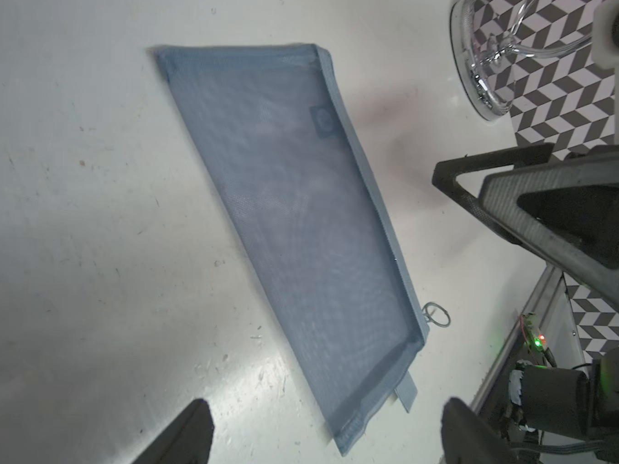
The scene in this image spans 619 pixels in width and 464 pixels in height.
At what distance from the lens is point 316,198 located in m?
0.206

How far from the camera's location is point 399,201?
0.884 ft

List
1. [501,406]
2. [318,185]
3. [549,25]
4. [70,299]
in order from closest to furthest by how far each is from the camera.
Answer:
1. [70,299]
2. [318,185]
3. [501,406]
4. [549,25]

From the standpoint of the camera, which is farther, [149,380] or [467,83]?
[467,83]

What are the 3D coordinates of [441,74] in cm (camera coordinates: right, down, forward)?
(15.3, -17.2, 35.9)

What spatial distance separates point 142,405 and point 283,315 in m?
0.079

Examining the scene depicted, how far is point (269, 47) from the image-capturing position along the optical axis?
19.8 centimetres

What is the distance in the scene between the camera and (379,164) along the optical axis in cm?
25.7

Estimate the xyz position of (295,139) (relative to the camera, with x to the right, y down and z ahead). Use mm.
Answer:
(-9, -57, 201)

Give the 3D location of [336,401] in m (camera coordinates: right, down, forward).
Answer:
(0.016, 0.100, 0.193)

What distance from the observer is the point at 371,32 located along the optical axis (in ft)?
0.906

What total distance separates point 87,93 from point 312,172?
0.416ft

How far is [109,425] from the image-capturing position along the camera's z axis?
119 mm

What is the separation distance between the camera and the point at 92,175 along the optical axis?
0.126m

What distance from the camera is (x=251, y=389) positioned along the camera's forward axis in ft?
0.524

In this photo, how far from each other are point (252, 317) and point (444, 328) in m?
0.204

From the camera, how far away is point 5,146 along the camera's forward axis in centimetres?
10.9

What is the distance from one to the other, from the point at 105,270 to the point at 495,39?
0.510 metres

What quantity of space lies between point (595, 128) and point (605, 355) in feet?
1.146

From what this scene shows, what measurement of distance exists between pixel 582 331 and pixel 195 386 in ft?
2.305

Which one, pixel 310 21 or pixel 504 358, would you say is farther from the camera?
pixel 504 358

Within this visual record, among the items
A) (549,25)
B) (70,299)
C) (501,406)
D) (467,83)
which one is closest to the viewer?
(70,299)

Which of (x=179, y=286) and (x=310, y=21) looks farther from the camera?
(x=310, y=21)
